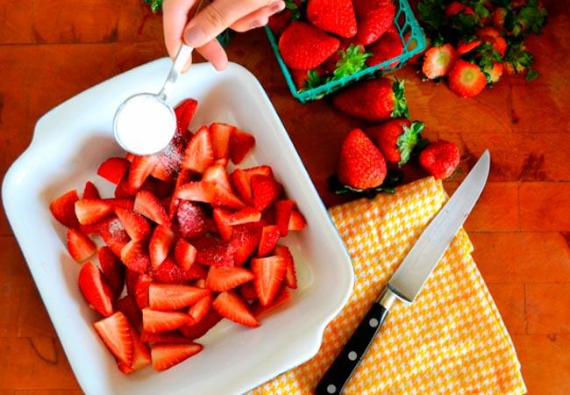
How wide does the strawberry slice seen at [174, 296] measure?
0.019 meters.
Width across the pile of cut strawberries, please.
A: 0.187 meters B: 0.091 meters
A
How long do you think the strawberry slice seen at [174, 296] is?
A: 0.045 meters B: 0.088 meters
A
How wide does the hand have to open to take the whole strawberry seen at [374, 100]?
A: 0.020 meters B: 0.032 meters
B
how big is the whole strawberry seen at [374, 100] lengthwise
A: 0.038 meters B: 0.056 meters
B
